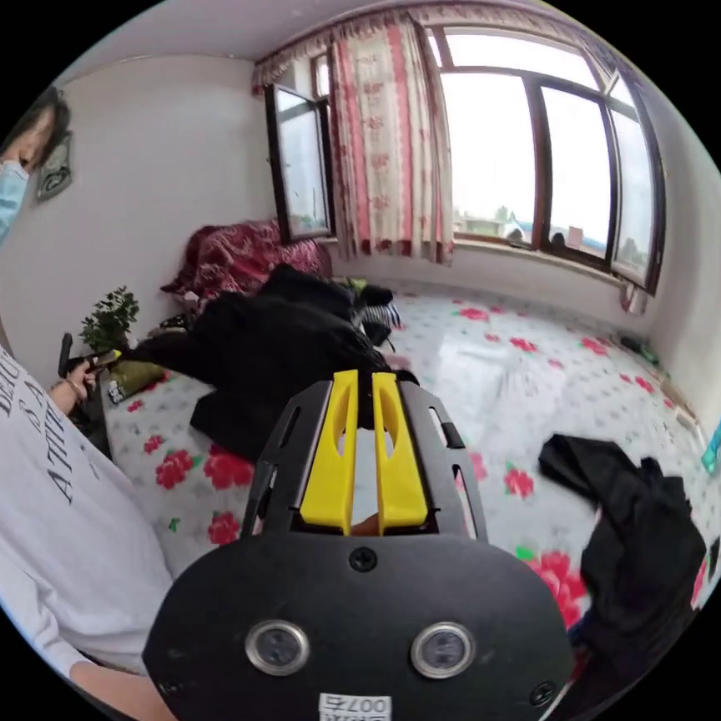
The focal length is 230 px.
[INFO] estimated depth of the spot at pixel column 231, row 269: 156 centimetres.
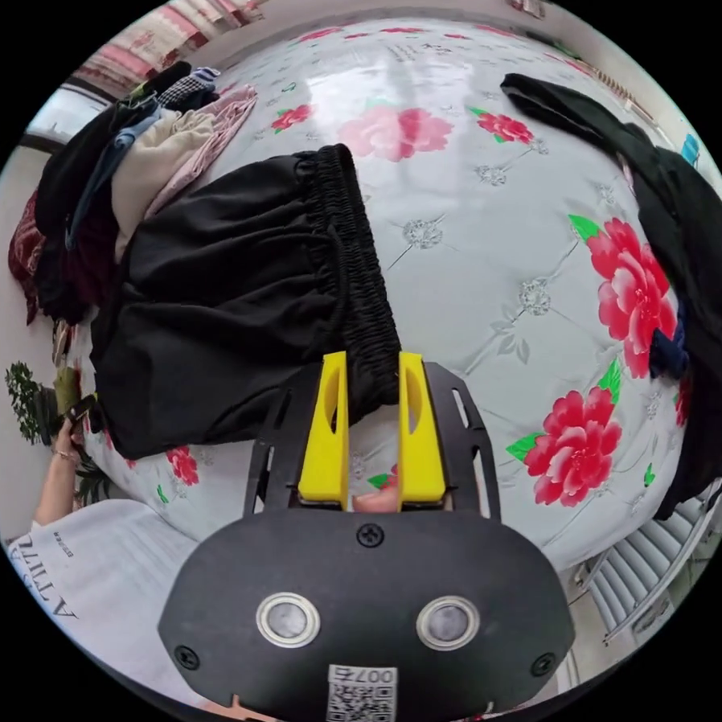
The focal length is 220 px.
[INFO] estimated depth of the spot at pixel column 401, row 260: 22 centimetres.
